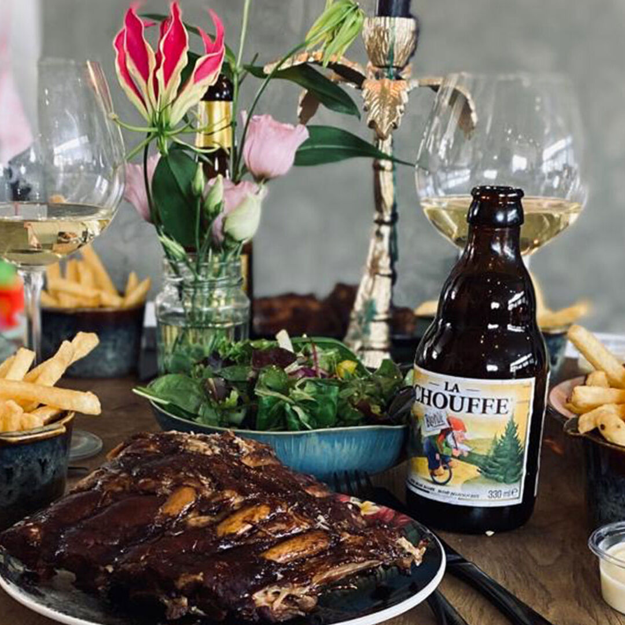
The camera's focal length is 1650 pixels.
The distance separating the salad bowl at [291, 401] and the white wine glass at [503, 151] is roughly 0.313 metres.
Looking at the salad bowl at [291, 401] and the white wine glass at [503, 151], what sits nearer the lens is the salad bowl.
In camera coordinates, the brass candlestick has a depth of 1.279 metres.
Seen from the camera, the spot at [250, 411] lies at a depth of 1.036 metres.
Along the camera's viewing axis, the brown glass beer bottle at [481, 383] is 0.957 metres out.
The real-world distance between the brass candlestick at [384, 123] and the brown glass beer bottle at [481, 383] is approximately 0.375 metres.
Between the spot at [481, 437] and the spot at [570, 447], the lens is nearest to the spot at [481, 437].
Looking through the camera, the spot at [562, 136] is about 1.223 metres away.
